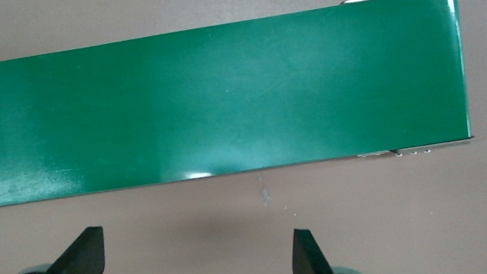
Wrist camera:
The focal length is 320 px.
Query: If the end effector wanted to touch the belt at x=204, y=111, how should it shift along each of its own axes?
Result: 0.6 centimeters to the left, then 5.0 centimeters up, then 16.5 centimeters forward
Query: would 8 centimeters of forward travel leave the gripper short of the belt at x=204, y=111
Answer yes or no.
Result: yes
